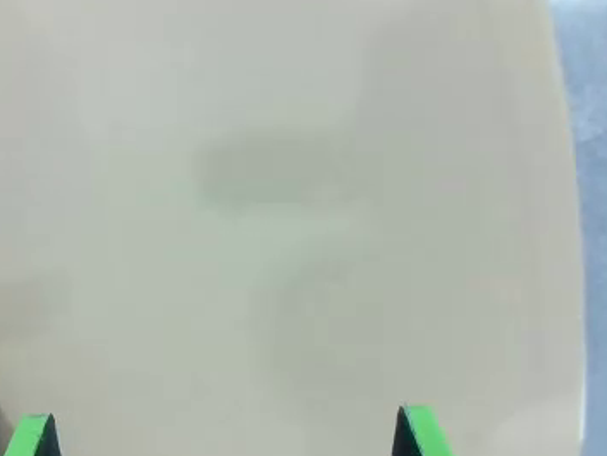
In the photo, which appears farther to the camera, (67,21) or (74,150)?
(74,150)

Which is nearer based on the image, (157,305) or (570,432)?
(157,305)

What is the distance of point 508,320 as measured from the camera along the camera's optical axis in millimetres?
318

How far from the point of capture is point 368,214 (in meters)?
0.294

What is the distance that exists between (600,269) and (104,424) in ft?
4.102

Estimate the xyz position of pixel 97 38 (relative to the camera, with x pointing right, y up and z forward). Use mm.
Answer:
(-89, 85, 258)

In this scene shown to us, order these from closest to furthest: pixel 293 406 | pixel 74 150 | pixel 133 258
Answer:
pixel 74 150, pixel 133 258, pixel 293 406

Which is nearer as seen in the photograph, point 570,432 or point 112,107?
point 112,107

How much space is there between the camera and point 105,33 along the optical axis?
0.258 meters

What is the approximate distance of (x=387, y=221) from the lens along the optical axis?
11.62 inches

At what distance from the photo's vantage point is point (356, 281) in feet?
1.000

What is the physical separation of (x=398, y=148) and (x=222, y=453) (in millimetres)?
194

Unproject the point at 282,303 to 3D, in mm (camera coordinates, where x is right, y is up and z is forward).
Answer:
(-10, -37, 307)

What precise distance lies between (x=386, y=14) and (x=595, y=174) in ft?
3.701

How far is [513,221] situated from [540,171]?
0.092 feet

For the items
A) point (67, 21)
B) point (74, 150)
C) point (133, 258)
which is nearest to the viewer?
point (67, 21)

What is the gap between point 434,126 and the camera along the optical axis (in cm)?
28.1

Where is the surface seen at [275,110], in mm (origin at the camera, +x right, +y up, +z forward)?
(-12, 52, 275)

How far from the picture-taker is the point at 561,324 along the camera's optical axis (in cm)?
32.1

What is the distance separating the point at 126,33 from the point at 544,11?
0.622ft

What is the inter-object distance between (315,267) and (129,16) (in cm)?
14.5

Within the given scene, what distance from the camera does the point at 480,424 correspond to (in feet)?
1.118

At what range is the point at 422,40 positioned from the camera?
0.267 meters
